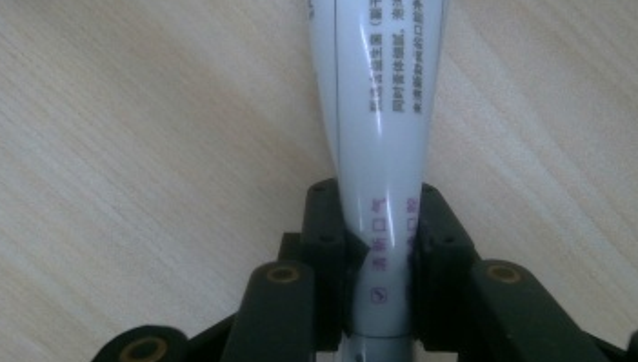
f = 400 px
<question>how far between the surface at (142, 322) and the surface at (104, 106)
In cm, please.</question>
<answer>7cm.</answer>
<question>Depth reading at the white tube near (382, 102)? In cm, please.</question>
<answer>7cm.</answer>
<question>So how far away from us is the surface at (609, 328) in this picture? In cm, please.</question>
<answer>12cm.</answer>
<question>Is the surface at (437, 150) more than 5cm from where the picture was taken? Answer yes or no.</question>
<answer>Yes.</answer>
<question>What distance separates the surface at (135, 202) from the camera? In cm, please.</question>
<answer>12cm.</answer>
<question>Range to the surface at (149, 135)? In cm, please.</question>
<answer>11cm.</answer>
